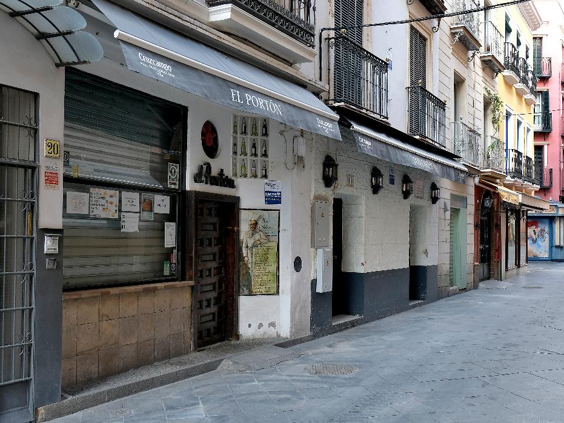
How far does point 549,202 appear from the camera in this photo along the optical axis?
32039mm

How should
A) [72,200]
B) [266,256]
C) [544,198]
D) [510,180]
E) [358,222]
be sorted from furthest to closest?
[544,198] → [510,180] → [358,222] → [266,256] → [72,200]

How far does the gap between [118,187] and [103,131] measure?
2.18 feet

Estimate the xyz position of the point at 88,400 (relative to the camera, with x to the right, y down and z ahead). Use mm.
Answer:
(-1885, 1837, 5630)

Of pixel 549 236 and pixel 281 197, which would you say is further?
pixel 549 236

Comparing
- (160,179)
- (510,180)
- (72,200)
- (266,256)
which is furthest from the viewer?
(510,180)

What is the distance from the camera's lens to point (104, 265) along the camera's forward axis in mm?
6583

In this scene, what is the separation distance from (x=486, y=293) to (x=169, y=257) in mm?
12199

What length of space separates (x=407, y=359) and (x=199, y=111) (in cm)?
449

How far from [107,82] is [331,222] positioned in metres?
4.78

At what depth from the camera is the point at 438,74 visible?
49.2ft

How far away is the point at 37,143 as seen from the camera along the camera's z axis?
5.30 meters

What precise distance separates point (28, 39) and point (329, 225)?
5.88m

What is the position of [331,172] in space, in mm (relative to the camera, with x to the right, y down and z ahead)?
(853, -669, 9819)

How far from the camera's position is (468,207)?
17809 mm

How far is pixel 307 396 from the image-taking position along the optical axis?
6.21 meters

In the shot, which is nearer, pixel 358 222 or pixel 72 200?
pixel 72 200

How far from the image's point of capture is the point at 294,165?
8998 mm

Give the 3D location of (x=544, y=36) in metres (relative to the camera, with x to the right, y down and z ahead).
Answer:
(15.07, -10.07, 32.63)

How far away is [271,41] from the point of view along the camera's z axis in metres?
8.02

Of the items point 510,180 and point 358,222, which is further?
point 510,180

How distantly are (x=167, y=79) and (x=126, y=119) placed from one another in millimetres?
1512

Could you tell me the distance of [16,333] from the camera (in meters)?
5.19
